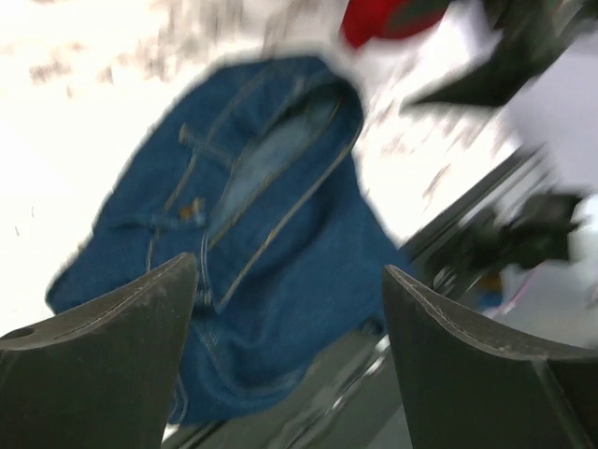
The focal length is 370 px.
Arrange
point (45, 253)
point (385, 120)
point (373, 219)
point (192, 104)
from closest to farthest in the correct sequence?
point (45, 253), point (192, 104), point (373, 219), point (385, 120)

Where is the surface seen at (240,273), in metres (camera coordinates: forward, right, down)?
(0.308, -0.051, 0.037)

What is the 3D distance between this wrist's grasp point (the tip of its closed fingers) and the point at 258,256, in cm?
16.9

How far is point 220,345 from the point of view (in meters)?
0.268

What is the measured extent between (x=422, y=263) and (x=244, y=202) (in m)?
0.272

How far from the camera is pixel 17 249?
0.265m

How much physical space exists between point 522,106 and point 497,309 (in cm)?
39.1

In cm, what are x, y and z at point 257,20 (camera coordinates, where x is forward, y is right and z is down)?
(41.4, -5.0, -23.8)

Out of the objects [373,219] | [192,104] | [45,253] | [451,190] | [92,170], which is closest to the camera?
[45,253]

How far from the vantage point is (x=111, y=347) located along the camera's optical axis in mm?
86

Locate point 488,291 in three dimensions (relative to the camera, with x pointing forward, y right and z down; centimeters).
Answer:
(53.9, 27.7, 9.2)

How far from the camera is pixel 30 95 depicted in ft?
0.939

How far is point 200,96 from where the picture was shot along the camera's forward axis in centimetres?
32.6

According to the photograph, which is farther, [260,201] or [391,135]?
[391,135]

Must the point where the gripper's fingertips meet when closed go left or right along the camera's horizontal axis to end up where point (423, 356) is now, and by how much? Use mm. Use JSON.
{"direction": "right", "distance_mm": 39}

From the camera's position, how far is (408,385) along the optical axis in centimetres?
11.2

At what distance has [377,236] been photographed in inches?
14.50

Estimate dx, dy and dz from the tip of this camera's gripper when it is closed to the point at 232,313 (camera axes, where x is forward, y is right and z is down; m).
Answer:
(0.137, -0.048, 0.047)

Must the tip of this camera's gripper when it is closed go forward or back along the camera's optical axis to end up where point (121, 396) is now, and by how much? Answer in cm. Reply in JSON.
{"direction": "back", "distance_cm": 5.8}

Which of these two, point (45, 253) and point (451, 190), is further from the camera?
point (451, 190)

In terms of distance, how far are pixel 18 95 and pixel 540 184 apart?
78.0 centimetres

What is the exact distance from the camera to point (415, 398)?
0.106 meters

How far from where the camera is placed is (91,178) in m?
0.298

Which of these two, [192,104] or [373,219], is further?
[373,219]

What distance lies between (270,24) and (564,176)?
60.6cm

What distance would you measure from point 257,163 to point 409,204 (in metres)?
0.235

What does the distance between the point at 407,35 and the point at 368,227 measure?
20.0cm
